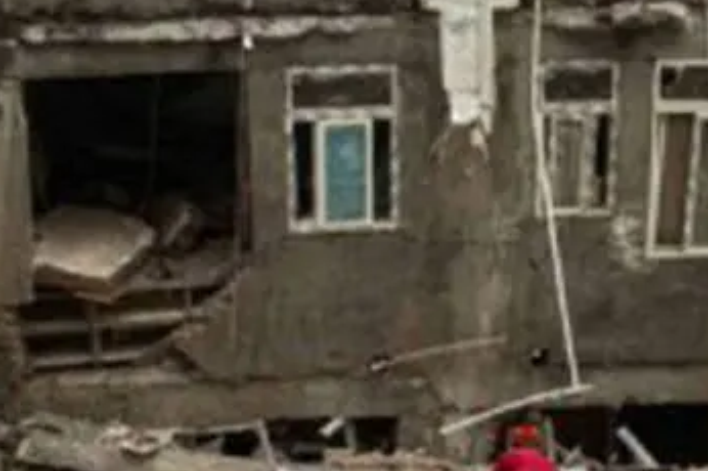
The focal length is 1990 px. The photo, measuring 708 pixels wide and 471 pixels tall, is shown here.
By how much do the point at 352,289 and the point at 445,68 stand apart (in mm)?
1807

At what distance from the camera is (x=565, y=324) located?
47.7ft

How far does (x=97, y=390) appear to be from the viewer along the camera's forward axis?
14.5m

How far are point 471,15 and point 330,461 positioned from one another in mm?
3455

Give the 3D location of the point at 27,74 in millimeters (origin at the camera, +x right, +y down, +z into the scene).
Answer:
(-2216, -1090, 13500)

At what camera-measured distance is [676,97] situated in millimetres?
14076

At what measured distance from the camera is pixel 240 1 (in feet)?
44.0

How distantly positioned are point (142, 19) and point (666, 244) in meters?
4.15

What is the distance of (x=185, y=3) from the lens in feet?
43.9

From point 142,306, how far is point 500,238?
8.69ft

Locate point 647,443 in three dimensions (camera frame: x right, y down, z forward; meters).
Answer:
(2.38, 1.68, 16.18)

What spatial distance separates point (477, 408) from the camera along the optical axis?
14788mm

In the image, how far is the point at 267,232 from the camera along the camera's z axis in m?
14.0

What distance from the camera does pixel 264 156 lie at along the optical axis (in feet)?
45.3

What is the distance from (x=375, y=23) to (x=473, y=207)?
155 cm

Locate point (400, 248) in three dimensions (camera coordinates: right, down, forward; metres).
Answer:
(0.33, 0.09, 14.21)

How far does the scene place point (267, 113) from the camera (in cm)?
1371

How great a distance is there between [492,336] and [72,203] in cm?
331
